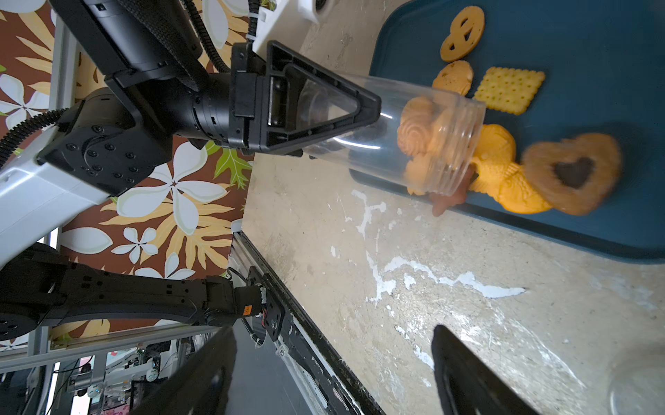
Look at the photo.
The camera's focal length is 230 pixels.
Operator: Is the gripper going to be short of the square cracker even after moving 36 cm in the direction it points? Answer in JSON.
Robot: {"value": false}
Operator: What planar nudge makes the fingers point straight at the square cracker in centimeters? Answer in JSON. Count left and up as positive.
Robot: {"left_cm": -15.3, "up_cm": 8.4}
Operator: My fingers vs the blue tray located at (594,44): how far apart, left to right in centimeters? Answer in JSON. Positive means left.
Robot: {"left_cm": -19.2}
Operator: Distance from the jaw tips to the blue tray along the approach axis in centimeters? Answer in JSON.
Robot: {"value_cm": 14.2}
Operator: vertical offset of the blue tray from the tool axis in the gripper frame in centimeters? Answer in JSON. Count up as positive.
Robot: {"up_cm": 11.1}
